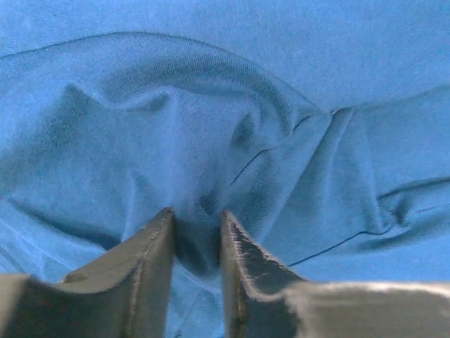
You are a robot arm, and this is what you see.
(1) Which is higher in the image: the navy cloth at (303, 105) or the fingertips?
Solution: the navy cloth at (303, 105)
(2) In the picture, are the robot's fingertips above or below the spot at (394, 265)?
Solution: above
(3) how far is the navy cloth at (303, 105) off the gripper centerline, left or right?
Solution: 4.7 centimeters right
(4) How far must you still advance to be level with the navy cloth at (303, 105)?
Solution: 2.9 centimeters
